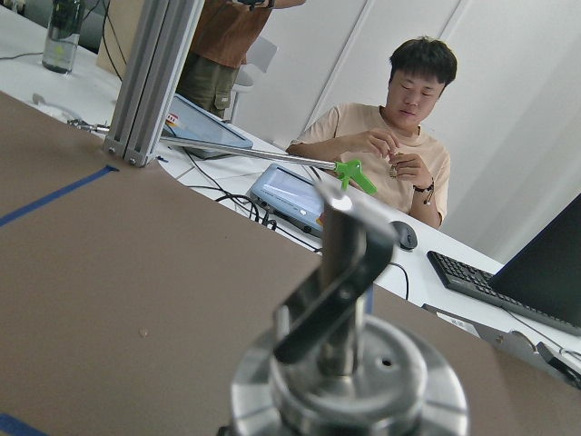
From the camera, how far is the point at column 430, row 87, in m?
1.310 meters.

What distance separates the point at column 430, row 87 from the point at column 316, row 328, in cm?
130.0 centimeters.

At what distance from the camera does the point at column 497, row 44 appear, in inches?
85.8 inches.

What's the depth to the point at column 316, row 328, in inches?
6.5 inches.

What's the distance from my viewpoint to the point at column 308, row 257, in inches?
23.9 inches.

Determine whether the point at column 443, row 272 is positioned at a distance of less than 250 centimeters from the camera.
Yes.

